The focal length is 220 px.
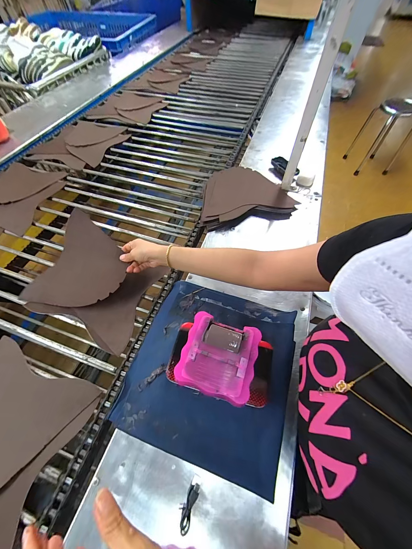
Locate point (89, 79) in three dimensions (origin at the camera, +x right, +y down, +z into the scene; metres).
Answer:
(-0.667, -1.113, 1.242)

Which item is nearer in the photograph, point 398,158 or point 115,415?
point 115,415

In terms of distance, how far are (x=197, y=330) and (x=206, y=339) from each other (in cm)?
1.9

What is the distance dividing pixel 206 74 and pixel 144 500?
1.874 metres

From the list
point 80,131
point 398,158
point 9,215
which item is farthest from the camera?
point 398,158

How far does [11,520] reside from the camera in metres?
0.332

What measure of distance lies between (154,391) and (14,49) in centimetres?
192.6

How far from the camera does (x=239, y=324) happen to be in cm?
46.6

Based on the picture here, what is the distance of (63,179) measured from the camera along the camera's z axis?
0.798 metres

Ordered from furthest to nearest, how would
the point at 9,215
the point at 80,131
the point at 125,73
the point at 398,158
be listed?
the point at 398,158
the point at 125,73
the point at 80,131
the point at 9,215

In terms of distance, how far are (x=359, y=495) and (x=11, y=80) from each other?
6.549 feet

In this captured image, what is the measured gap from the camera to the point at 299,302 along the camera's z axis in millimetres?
491

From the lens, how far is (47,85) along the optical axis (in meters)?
1.226

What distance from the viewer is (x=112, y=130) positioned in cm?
99.5

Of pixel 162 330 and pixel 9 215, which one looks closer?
pixel 162 330

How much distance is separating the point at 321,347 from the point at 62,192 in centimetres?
89.9

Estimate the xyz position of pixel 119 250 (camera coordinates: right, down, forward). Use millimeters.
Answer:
(-217, -60, 545)

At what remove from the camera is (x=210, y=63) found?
1.425 meters

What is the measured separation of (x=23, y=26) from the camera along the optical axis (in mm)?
1382

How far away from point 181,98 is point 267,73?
736mm

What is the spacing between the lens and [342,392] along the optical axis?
234 millimetres

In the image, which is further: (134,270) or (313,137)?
(313,137)

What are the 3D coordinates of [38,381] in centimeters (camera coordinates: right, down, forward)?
(-32.7, 21.0, 42.4)
